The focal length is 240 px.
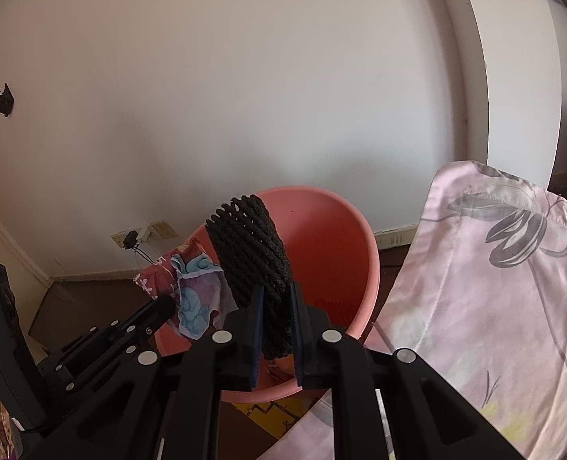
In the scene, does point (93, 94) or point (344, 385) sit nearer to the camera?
point (344, 385)

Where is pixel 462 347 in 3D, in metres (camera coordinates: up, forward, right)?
(-0.083, 0.122, 0.127)

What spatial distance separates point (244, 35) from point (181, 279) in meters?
0.485

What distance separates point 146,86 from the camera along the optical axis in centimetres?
46.8

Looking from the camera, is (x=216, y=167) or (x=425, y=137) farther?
(x=216, y=167)

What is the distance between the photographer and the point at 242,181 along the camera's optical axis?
665 millimetres

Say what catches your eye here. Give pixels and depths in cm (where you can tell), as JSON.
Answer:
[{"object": "black foam net sleeve", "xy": [251, 251]}, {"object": "pink floral sheet", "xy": [492, 303]}, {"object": "wrapper", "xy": [191, 291], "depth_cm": 17.6}, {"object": "pink plastic basin", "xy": [353, 244], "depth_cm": 21.4}]

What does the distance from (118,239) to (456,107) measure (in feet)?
4.514

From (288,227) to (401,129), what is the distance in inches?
15.80

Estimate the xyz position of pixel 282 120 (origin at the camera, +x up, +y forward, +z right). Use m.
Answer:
(0.252, 0.523, -0.002)

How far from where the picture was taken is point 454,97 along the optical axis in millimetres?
392

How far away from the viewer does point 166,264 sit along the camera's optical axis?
184 mm

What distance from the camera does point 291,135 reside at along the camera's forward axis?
54.8 cm

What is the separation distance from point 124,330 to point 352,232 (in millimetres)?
202

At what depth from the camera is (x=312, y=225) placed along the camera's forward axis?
0.280 metres

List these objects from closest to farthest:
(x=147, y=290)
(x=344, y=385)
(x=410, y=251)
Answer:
1. (x=344, y=385)
2. (x=147, y=290)
3. (x=410, y=251)

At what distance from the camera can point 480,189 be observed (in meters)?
0.189

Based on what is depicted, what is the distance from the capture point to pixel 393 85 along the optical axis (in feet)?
1.368
